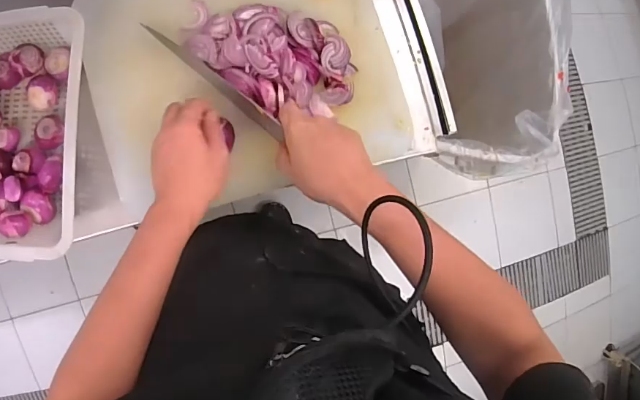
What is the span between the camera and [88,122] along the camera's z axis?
20.65 inches

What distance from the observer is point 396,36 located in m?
0.604

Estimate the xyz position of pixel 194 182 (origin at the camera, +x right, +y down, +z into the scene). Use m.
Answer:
(-0.125, -0.019, 0.440)

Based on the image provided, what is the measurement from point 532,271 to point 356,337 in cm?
155.9

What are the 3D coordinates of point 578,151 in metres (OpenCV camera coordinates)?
(1.021, -0.214, 1.542)

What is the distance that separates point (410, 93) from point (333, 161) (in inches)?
9.19

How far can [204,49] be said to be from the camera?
0.523 m

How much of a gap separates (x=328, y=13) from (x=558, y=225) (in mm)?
1361

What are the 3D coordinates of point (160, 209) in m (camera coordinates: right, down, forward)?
(-0.159, 0.008, 0.432)

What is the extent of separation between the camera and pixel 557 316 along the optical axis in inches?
62.41

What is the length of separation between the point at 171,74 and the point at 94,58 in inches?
4.25

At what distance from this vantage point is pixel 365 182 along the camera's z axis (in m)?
0.445

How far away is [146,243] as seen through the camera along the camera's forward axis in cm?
41.9

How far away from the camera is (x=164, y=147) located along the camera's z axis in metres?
0.446

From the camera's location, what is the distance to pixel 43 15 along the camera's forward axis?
439mm

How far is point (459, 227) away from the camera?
4.908ft
